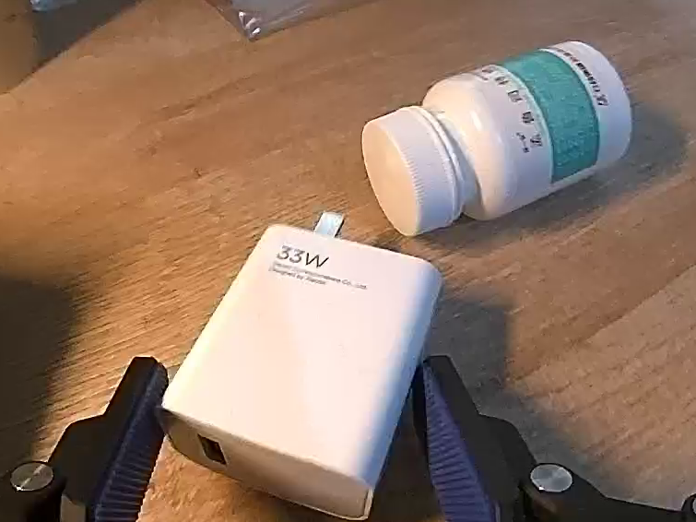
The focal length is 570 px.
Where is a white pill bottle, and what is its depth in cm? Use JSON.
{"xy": [511, 132], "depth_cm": 13.9}
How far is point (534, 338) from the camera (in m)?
0.14
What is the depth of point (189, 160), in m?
0.20
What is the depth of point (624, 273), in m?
0.15
